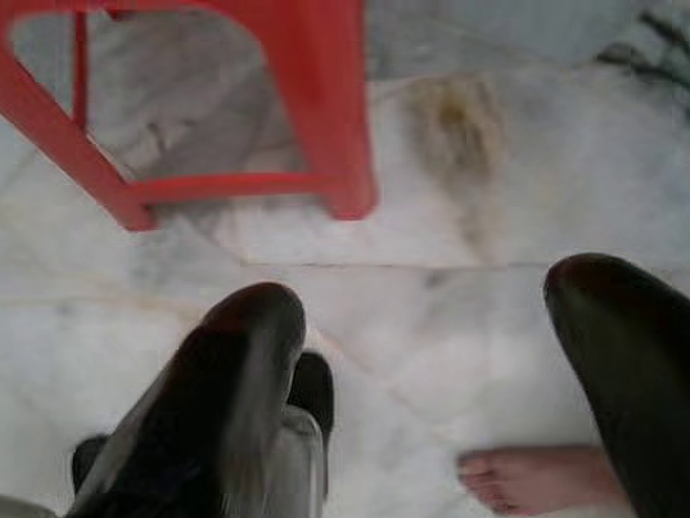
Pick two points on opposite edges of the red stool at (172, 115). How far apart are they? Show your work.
True span ≈ 27.5 cm
Edges: (5, 115), (365, 115)
Span in pixels = 365 − 5 = 360 px
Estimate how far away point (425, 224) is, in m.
0.671
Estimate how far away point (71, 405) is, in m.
0.658
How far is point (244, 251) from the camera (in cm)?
66.9
